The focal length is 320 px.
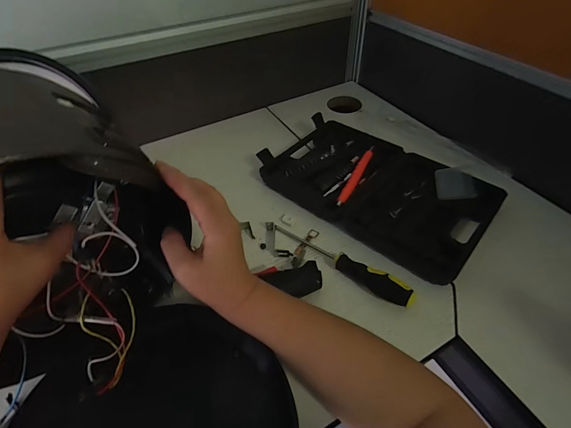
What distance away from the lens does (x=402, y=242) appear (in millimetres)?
445

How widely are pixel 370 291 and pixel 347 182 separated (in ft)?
0.64

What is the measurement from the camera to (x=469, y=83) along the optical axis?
0.80m

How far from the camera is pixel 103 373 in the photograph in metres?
0.32

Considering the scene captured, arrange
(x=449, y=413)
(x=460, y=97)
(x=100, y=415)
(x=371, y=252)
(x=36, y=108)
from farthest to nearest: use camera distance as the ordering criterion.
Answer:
(x=460, y=97), (x=371, y=252), (x=36, y=108), (x=100, y=415), (x=449, y=413)

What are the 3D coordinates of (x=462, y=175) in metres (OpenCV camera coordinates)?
(0.276, -0.060, 0.491)

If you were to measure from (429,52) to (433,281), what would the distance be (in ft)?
2.50

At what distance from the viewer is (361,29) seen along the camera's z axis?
2.390 ft

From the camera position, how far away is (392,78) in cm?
101.2

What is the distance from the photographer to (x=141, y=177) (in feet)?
0.93

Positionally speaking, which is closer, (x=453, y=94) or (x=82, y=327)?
(x=82, y=327)

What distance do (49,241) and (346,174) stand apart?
419 millimetres

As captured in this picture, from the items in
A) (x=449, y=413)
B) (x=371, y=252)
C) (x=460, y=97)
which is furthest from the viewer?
(x=460, y=97)

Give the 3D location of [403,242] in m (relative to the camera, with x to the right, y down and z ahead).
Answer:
(0.167, 0.041, 0.444)

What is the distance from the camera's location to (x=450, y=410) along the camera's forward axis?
27.0cm

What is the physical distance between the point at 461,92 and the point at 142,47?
0.77m

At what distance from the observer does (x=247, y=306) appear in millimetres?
282

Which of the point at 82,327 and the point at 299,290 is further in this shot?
the point at 299,290

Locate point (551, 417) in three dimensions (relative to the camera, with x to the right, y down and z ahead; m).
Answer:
(0.255, 0.194, 0.299)

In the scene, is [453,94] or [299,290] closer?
[299,290]

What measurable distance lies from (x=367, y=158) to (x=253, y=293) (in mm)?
363

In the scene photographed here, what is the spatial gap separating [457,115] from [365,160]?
479 millimetres

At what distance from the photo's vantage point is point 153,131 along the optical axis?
2.305ft
